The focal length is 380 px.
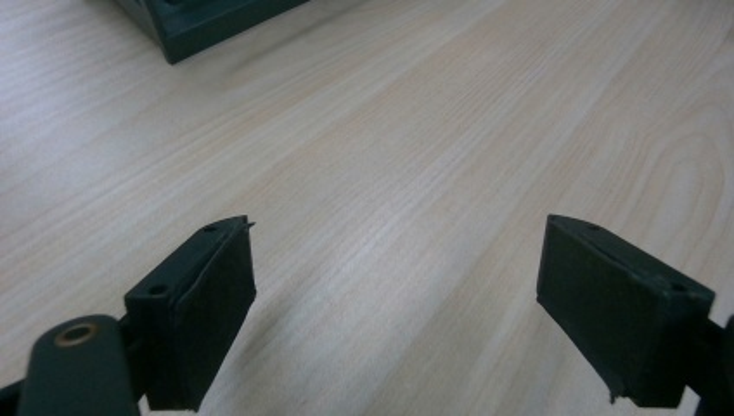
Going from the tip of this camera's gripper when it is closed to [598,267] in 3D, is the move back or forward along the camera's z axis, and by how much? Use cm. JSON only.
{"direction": "back", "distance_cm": 4.0}

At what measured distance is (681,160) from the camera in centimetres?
16.5

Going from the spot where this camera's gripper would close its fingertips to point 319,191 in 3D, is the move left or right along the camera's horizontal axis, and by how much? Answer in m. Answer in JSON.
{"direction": "left", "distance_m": 0.028}

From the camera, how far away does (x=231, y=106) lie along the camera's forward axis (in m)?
0.168

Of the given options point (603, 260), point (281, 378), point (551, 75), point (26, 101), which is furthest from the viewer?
point (551, 75)

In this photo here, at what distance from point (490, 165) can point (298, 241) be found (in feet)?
0.280

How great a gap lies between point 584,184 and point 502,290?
2.57 inches

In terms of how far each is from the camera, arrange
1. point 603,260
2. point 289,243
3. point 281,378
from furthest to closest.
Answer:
1. point 289,243
2. point 281,378
3. point 603,260

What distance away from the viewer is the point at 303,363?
0.109 meters

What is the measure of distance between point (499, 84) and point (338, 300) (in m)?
0.138

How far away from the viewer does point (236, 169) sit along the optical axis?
5.82 inches

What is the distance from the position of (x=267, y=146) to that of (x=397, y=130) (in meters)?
0.056

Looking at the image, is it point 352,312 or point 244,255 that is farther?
point 352,312

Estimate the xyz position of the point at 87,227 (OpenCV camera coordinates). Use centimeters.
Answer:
(-9.7, 0.7, 12.9)

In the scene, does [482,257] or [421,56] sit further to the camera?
[421,56]

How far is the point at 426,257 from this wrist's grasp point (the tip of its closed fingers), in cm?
2.3

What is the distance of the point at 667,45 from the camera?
8.71 inches

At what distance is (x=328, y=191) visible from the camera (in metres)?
0.144

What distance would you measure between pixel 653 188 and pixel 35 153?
0.249 metres

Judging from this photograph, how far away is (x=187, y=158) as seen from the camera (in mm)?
149

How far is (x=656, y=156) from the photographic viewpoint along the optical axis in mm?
166

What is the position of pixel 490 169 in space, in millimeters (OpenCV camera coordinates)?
(51, -16, 156)

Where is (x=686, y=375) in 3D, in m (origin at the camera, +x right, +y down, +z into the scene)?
(0.053, 0.028, 0.062)

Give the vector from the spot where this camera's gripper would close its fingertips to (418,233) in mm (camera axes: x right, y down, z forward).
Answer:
(9, 2, 23)

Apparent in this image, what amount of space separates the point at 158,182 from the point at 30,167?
0.049 metres

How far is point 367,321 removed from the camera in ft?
0.383

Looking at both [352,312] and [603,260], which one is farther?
[352,312]
